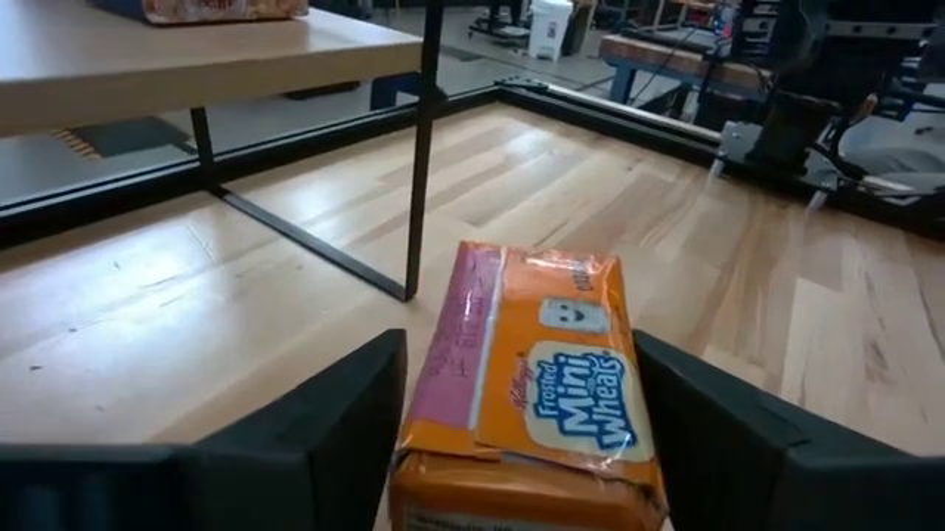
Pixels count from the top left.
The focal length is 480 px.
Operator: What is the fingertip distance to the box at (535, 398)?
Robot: 3.1 cm.
